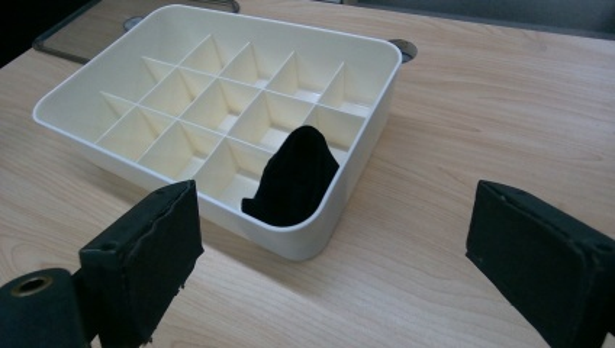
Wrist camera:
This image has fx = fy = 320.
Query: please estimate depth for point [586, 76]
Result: Close to 0.328 metres.
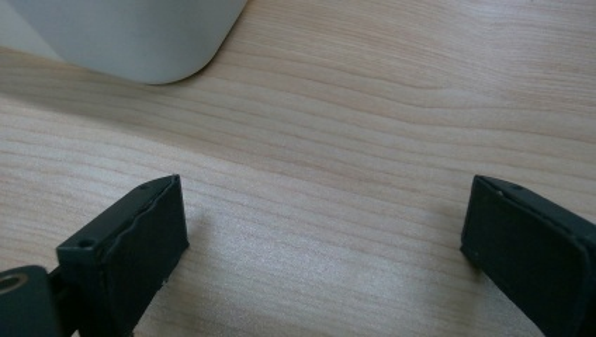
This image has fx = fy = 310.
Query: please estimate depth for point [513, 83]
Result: Close to 0.127 metres.
